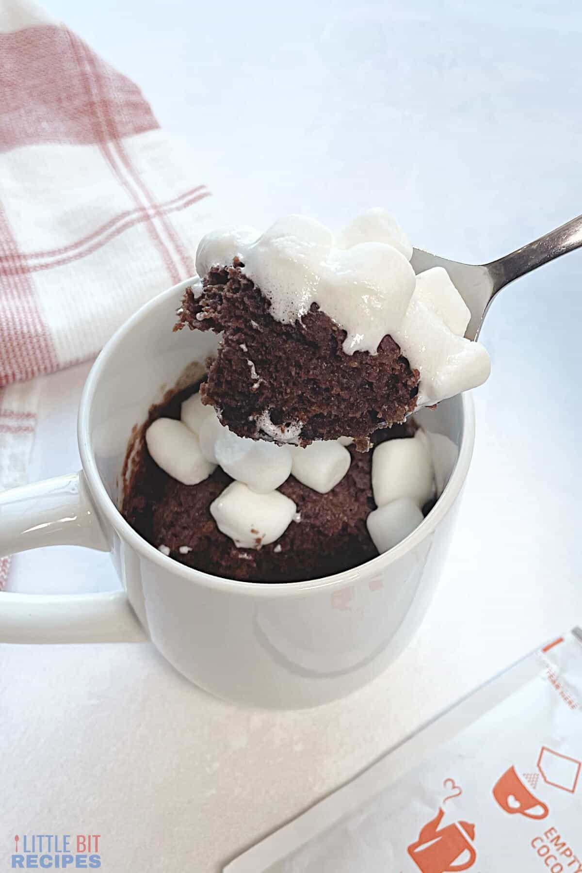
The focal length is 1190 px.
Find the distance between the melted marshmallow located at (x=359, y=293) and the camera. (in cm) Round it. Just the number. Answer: 25
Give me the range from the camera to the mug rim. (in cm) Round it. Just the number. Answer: 24
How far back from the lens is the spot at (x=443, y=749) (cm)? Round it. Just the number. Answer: 29
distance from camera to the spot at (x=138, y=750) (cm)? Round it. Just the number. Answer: 30
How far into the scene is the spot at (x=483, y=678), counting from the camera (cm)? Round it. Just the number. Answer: 31
